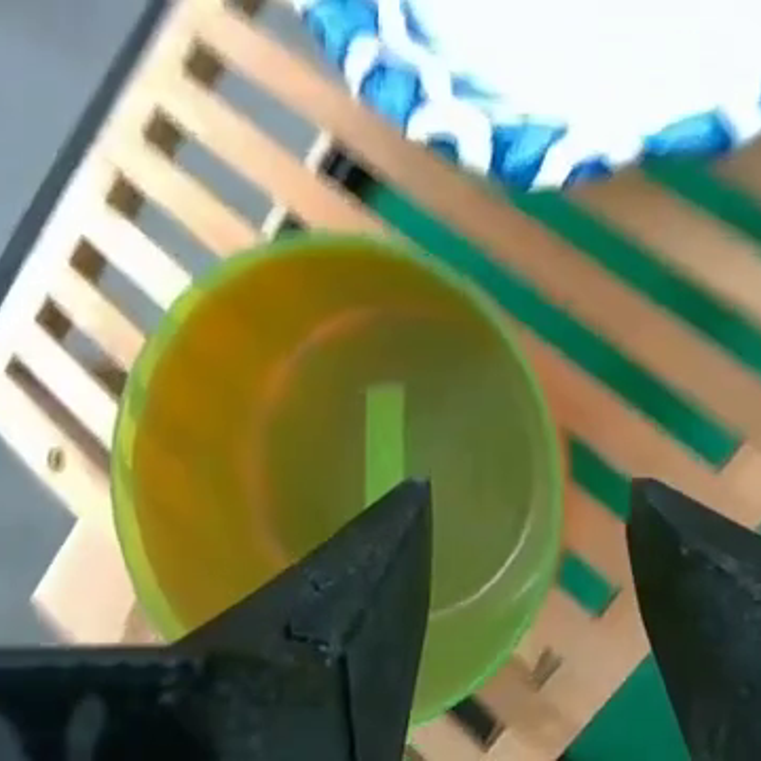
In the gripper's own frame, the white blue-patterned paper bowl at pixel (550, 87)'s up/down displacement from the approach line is 2.7 inches up.
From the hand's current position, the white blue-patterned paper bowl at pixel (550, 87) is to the right.
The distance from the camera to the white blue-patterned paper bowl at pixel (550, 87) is 7.3 inches.
